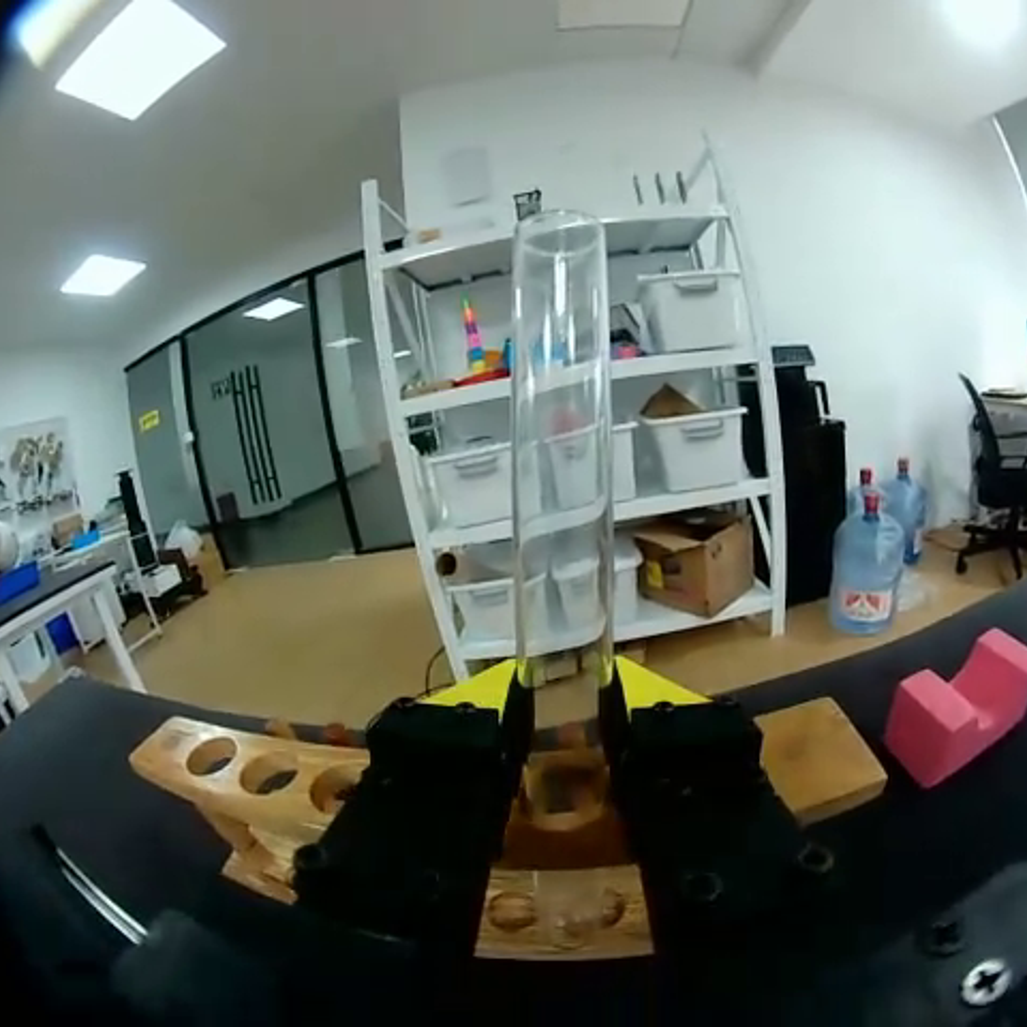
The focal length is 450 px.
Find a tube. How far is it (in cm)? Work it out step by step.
Location: (561, 428)
Endpoints: (512, 447), (608, 447)
Size in the image = 608 - 512 = 96 px
Actual size ≈ 2.2 cm
Depth = focal length · actual size / size in the image = 450 · 2.2 / 96 = 10.3 cm
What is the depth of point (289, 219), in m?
2.294
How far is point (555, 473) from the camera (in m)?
0.101
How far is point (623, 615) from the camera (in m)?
1.432
